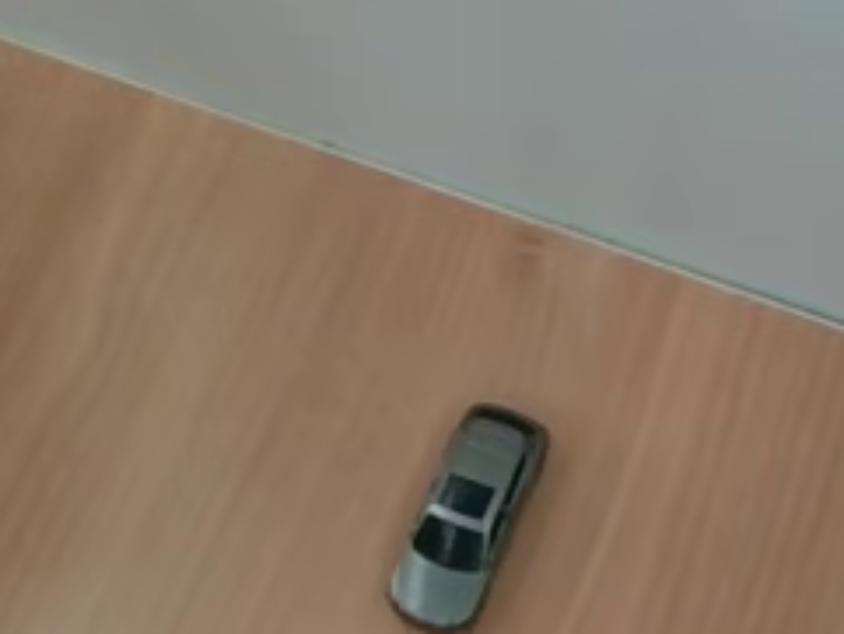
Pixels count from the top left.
How long is the car at (492, 464), measured along its longest visible side in cm? Format: JSON
=> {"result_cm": 6.4}
What does the car at (492, 464) measure across in cm? Format: JSON
=> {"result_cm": 2.4}
In this picture, how far from the camera is the car at (492, 464) in cm? Format: JSON
=> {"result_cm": 37.6}
